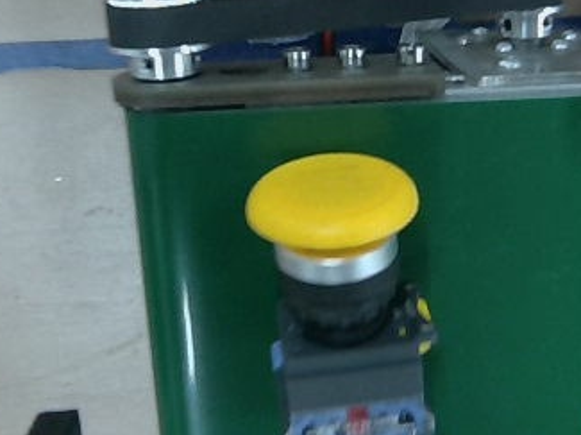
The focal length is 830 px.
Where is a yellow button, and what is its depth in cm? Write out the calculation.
Position in the image: (333, 204)
Edge pixels: (247, 204), (417, 204)
Apparent span = 417 − 247 = 170 px
True span ≈ 4.1 cm
Depth = focal length × true span ÷ apparent span = 830 × 4.1 ÷ 170 = 20.0 cm
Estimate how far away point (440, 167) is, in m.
0.208
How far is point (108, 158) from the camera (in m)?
0.282
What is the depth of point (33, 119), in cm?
27.7
